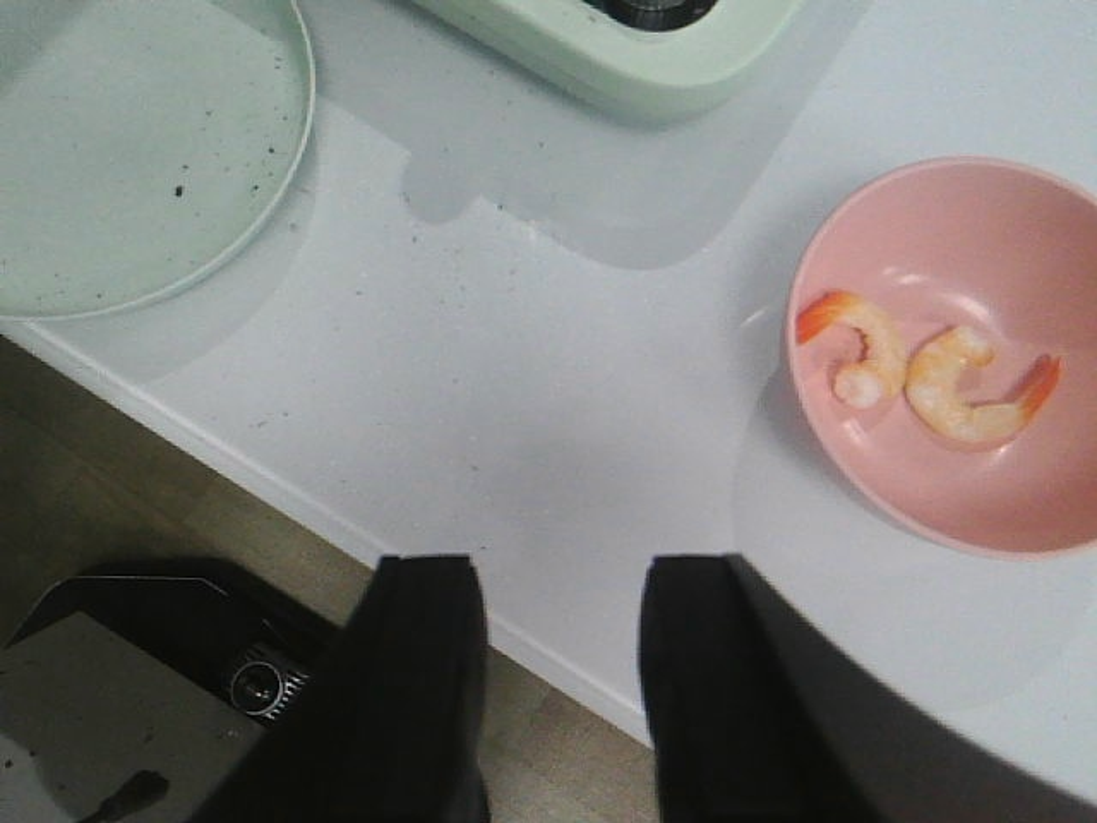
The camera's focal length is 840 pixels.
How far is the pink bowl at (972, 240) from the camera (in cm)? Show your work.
Real size: about 13.1 cm
Edges: (941, 160), (941, 540)
Size in the image = 540 - 160 = 380 px
Depth = focal length * real size / size in the image = 840 * 13.1 / 380 = 29.0 cm
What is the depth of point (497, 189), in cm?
34.4
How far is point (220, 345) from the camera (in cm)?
31.8
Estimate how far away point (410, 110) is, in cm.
35.2
